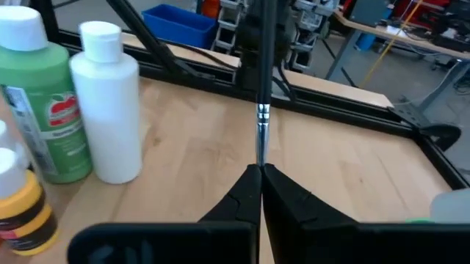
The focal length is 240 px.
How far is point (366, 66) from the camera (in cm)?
314.5
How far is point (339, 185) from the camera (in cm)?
34.3
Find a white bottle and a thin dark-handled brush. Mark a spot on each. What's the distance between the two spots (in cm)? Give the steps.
White bottle: at (109, 103), depth ≈ 19.3 cm
Thin dark-handled brush: at (262, 110), depth ≈ 10.9 cm
Gap across the image ≈ 11.6 cm
Depth gap = 19.3 - 10.9 = 8.4 cm
Total distance = √(gap across the image² + depth gap²) = √(11.6² + 8.4²) = 14.3 cm
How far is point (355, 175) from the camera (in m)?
0.37
